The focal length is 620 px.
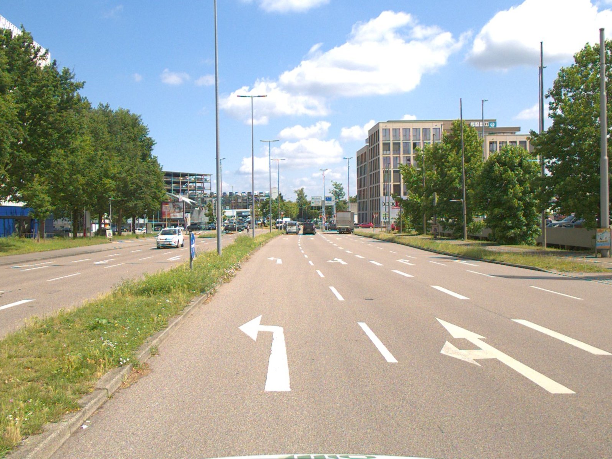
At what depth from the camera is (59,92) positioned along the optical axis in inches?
1655

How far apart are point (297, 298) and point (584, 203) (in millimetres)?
21526

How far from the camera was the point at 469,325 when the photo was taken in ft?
33.1

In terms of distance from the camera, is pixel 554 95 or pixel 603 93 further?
pixel 554 95

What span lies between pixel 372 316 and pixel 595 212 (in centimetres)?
2639

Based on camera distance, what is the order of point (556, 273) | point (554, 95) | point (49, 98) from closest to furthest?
point (556, 273) → point (554, 95) → point (49, 98)

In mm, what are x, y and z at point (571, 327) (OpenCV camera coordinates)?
(4348, 1525, 10209)

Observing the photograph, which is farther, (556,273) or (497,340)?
(556,273)

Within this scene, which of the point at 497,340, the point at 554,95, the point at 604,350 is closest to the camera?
the point at 604,350

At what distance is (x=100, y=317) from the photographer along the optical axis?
30.4 feet

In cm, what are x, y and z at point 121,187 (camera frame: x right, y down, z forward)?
(-2232, -483, 7420)

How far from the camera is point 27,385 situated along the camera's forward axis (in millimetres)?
5551

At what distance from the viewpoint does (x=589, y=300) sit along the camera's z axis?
1420cm

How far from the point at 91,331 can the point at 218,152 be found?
18325mm

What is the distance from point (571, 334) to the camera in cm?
952

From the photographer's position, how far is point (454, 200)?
56.2m

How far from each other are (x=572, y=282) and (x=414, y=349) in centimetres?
1249

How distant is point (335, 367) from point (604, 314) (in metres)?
7.20

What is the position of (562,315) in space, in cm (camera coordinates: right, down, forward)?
(479, 153, 1163)

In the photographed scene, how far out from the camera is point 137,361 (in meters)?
6.49

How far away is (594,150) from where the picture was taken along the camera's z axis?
29.8 meters

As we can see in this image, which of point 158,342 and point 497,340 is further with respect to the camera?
point 497,340

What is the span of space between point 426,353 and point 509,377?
1334mm
